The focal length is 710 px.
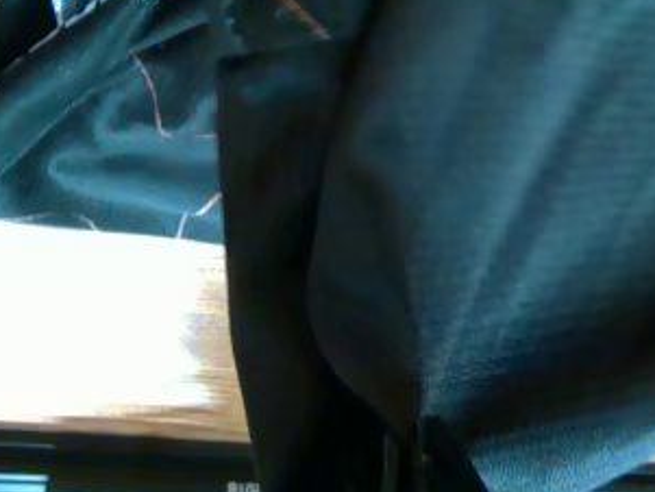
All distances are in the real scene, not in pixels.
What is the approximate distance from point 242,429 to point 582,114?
23.9 cm

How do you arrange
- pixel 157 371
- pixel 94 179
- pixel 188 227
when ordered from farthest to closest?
pixel 157 371 > pixel 188 227 > pixel 94 179

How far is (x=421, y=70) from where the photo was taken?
0.15 meters

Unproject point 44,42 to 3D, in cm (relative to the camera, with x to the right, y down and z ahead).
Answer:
(-5.8, -4.3, 15.1)

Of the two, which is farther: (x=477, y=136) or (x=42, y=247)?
(x=42, y=247)

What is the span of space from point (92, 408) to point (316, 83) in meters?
0.22

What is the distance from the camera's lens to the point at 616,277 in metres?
0.18

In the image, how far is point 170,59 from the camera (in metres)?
0.16

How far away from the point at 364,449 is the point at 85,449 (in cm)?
29.8

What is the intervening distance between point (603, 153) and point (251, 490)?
0.815 feet

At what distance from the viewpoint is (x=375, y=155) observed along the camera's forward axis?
0.506ft

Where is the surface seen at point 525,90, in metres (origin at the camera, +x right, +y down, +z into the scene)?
(0.045, -0.035, 0.155)

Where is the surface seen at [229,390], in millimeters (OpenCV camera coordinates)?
(-40, 60, 309)

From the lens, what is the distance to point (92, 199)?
0.19 metres

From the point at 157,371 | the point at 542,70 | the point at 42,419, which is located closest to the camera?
the point at 542,70

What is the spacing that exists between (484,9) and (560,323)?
0.08 meters

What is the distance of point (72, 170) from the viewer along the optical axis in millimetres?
180

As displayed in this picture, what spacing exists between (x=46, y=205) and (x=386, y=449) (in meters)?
0.14

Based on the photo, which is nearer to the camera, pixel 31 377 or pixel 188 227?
pixel 188 227

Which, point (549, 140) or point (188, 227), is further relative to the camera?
point (188, 227)

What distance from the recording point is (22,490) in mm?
339

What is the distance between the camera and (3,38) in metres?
0.15

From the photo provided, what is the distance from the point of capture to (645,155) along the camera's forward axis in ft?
0.57
